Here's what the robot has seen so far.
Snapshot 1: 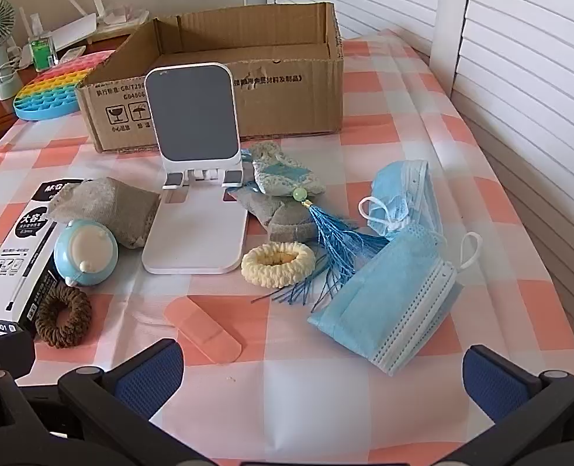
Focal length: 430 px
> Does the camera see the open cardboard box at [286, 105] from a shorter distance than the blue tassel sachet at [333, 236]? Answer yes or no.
no
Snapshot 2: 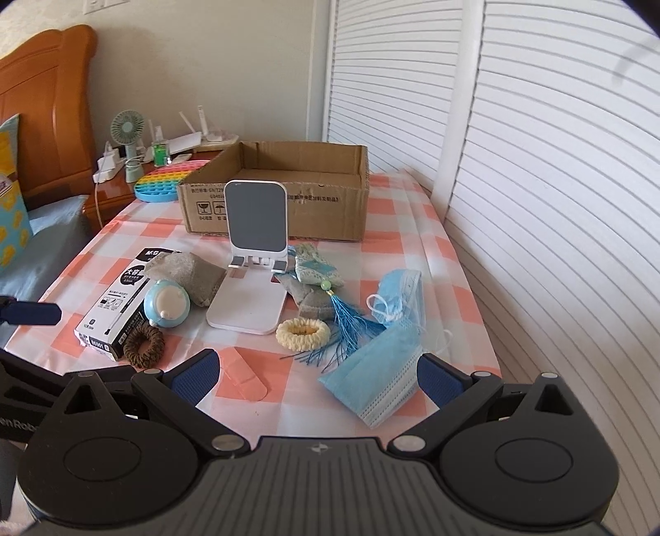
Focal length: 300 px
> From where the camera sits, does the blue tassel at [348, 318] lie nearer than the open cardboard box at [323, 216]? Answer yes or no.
yes
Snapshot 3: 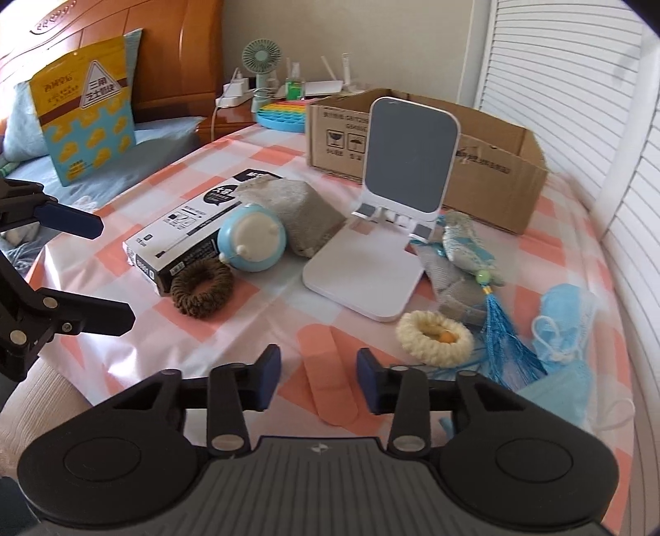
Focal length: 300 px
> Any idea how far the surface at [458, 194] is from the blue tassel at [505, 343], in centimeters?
16.2 cm
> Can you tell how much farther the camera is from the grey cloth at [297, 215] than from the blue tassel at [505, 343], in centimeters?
6.2 cm
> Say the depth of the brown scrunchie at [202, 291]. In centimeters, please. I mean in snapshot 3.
19.7 cm
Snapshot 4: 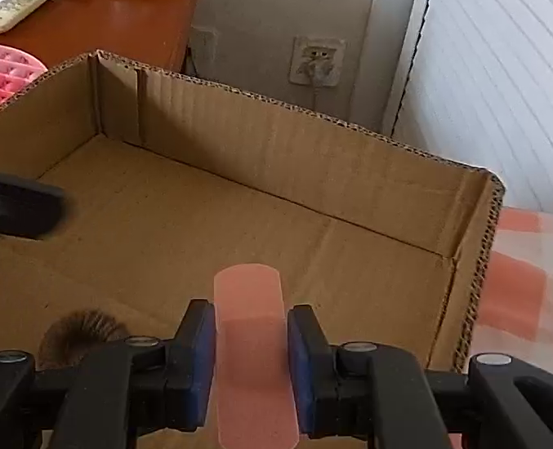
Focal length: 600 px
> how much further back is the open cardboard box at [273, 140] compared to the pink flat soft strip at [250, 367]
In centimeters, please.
20.1 cm
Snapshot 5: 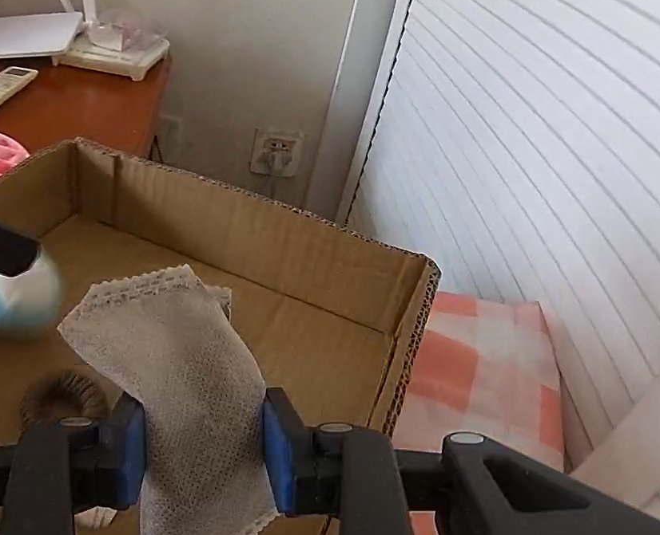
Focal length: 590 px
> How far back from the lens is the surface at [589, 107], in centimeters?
41.7 cm
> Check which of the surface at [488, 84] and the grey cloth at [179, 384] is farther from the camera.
the surface at [488, 84]
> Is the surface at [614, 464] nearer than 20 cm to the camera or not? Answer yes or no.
no
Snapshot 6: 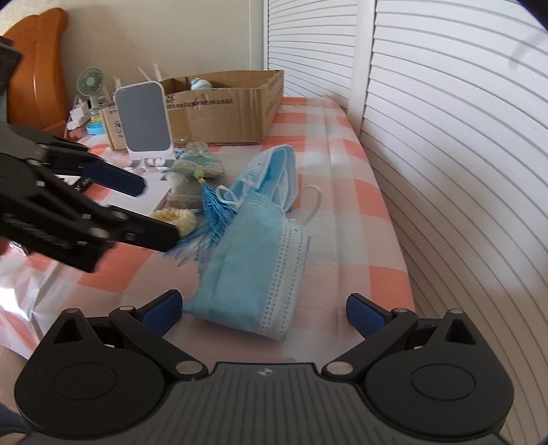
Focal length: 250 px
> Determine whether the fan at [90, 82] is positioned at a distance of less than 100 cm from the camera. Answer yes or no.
yes
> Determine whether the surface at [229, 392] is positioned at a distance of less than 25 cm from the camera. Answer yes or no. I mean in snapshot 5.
yes
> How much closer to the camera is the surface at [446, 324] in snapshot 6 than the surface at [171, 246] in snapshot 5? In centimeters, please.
32.0 cm
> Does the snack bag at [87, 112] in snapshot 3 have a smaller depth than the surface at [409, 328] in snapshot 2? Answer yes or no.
no
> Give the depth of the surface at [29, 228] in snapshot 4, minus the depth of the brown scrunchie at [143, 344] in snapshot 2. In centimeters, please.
-8.8 cm
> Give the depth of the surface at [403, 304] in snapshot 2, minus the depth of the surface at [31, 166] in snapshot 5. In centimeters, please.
-7.2 cm
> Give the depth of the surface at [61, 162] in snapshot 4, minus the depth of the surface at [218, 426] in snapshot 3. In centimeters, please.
29.7 cm
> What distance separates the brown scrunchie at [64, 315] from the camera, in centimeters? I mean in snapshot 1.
27.1 cm
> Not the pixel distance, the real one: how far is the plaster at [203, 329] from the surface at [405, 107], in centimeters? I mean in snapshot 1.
31.8 cm
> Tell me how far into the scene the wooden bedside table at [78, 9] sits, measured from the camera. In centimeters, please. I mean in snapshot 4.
65.3 cm
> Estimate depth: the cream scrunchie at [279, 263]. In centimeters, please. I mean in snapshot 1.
29.5 cm
